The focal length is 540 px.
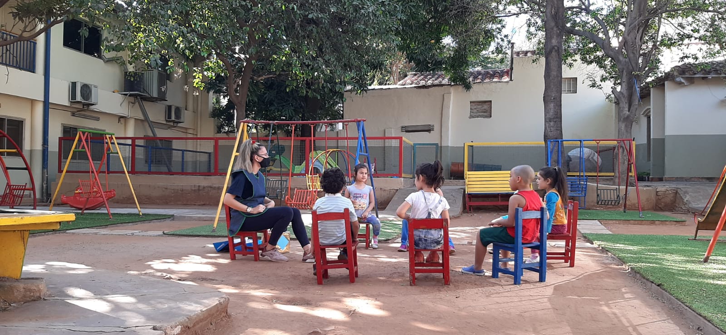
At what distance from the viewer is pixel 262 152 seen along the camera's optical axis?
627 cm

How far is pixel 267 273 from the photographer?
560 cm

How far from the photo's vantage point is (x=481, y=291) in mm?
4824

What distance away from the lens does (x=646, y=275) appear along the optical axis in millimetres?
5355

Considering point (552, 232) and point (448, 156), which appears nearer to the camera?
point (552, 232)

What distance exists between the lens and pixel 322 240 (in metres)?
5.28

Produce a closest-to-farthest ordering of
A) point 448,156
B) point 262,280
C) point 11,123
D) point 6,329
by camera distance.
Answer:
1. point 6,329
2. point 262,280
3. point 11,123
4. point 448,156

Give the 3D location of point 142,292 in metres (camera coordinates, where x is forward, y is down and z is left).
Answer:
(3.74, 0.87, 1.53)

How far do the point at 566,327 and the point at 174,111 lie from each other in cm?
2086

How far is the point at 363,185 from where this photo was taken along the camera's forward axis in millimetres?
7672

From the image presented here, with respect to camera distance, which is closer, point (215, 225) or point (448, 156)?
point (215, 225)

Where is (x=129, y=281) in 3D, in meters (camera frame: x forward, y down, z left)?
(4.17, 0.88, 1.80)

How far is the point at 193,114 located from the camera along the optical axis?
953 inches

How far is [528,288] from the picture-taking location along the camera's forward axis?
16.4 ft

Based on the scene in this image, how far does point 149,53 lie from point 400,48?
28.4 feet

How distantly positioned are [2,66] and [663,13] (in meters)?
19.0

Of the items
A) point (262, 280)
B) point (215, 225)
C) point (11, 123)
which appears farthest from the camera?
point (11, 123)

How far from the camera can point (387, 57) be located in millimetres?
16500

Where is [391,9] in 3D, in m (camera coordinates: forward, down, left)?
(15.23, -4.43, -0.81)

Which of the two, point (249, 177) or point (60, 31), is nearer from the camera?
point (249, 177)

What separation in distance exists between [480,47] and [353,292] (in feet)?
50.9

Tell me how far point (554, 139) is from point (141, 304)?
512 inches

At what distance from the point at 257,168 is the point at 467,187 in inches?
372
